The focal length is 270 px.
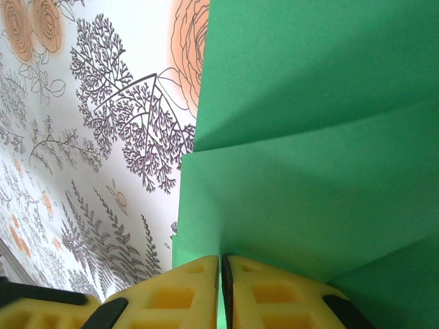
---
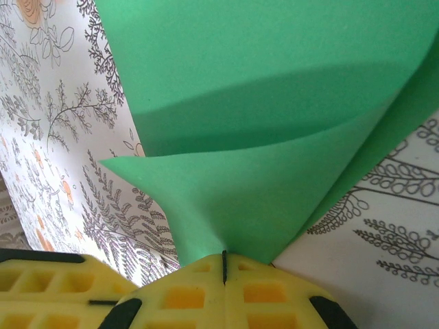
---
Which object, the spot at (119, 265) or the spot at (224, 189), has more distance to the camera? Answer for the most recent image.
the spot at (119, 265)
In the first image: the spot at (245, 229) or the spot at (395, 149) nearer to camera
the spot at (395, 149)
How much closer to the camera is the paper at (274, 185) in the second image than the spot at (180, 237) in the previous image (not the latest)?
3.5 centimeters
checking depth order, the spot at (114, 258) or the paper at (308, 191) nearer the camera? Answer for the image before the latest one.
the paper at (308, 191)
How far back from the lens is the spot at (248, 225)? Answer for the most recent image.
around 7.9 centimeters
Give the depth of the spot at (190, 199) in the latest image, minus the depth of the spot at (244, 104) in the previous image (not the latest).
2.5 centimeters
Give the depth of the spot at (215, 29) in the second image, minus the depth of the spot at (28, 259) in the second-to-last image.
-29.1 centimeters
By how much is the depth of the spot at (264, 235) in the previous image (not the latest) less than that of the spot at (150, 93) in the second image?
2.0 centimeters
